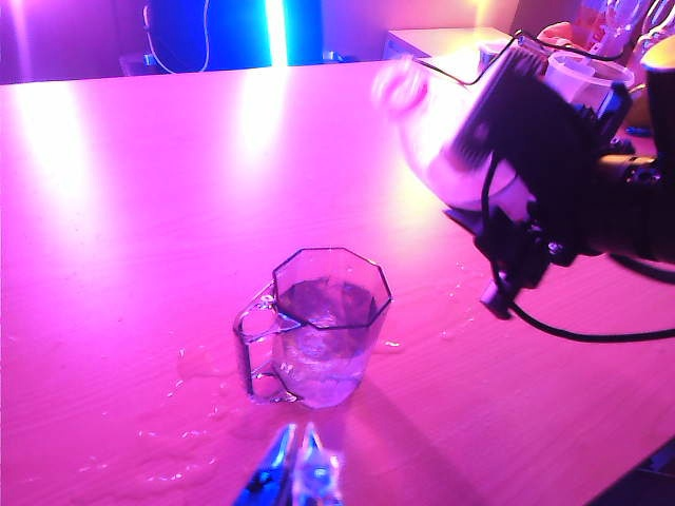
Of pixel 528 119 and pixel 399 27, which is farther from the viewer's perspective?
pixel 399 27

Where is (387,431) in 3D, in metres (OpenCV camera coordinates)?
(0.031, 0.133, 0.359)

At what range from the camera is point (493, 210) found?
0.31m

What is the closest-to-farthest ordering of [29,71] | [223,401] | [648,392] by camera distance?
[223,401]
[648,392]
[29,71]

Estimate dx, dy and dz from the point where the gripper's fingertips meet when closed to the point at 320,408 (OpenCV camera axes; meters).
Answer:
(-0.011, 0.080, 0.271)

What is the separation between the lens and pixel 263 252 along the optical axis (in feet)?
1.64

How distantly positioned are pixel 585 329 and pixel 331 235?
0.28 metres

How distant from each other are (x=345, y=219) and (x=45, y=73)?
3.702 ft

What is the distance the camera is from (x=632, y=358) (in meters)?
0.45

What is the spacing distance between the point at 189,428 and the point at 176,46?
1.22 m

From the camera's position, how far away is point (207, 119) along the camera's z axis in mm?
715

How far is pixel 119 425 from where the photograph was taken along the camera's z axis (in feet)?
1.10

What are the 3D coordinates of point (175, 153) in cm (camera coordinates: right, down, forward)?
(-22.3, -13.2, 62.7)

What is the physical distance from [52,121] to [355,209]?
0.43 m

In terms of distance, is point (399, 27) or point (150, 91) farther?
point (399, 27)

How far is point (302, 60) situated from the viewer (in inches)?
57.48

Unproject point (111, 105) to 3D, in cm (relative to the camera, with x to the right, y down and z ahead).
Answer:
(-34.5, -21.8, 70.6)

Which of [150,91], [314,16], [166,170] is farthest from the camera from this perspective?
[314,16]

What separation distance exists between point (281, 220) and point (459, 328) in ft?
0.76

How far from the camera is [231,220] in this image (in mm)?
533

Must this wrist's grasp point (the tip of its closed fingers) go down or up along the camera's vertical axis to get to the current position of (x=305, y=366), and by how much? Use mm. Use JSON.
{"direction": "down", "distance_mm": 39}

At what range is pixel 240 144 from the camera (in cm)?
66.8

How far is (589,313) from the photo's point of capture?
49.1 cm

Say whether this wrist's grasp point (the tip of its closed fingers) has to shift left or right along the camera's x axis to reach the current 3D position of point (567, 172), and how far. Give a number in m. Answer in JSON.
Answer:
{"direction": "right", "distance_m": 0.137}

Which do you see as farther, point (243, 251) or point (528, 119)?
point (243, 251)

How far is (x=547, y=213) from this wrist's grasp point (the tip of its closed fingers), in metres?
0.24

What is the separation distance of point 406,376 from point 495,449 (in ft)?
0.28
